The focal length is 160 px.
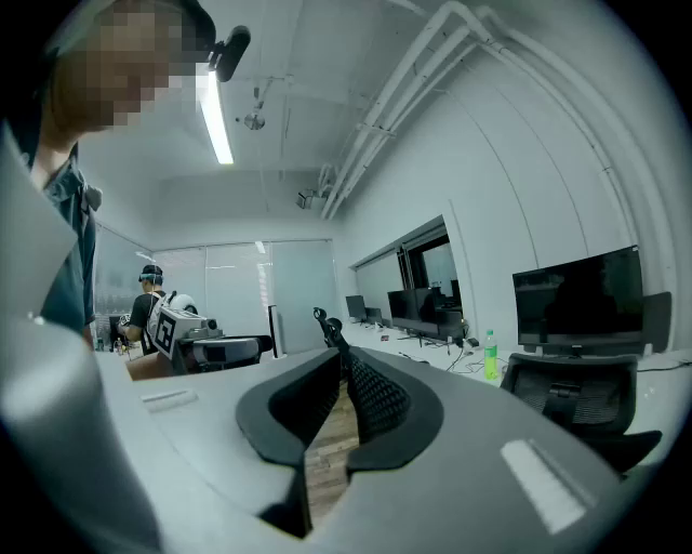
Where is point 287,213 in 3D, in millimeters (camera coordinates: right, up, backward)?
(-1118, 1119, -2942)

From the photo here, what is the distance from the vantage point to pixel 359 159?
179.5 centimetres

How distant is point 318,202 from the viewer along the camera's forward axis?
293.6 cm

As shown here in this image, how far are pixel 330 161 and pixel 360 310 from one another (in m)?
2.619

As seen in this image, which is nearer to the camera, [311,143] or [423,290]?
[423,290]

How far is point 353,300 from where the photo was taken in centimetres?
259.3

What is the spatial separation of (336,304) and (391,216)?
1867 mm

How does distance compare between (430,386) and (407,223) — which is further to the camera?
(407,223)

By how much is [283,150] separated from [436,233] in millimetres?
2635

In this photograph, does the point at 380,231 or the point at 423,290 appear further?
the point at 380,231

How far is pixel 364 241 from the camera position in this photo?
2471mm

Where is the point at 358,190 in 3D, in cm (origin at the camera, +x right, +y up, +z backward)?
(21.7, 133.5, -252.4)

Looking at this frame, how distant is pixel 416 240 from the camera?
5.603 feet

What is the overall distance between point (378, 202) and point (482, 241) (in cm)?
140.6

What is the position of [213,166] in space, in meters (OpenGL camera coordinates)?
(-2.390, 1.921, -2.165)

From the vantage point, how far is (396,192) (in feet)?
5.549

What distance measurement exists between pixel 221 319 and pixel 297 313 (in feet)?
4.357

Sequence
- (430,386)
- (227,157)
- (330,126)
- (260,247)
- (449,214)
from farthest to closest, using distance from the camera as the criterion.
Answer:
(260,247)
(330,126)
(227,157)
(449,214)
(430,386)

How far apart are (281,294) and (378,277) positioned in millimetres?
1662

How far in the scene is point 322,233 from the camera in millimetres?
3114

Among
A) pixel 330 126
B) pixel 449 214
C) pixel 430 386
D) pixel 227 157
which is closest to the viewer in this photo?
pixel 430 386

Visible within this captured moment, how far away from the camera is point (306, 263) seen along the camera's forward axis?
2.937 metres

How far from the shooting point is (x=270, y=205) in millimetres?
2855
